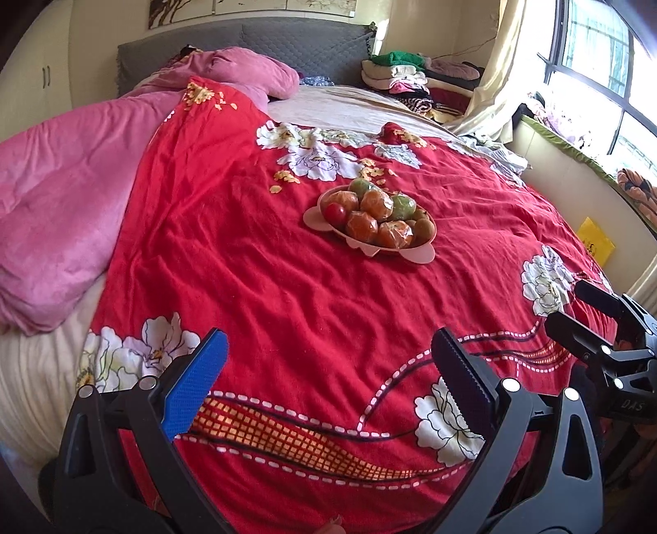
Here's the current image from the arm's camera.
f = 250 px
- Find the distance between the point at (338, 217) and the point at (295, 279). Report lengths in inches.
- It's about 3.6 inches.
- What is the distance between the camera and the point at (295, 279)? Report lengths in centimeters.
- It's 24.1 centimeters away.
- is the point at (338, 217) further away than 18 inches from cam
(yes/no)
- no
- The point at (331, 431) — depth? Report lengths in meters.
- Around 0.147 meters.
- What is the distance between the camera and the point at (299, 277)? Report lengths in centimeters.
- Roughly 24.3 centimeters.
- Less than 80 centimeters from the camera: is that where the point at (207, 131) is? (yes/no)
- yes
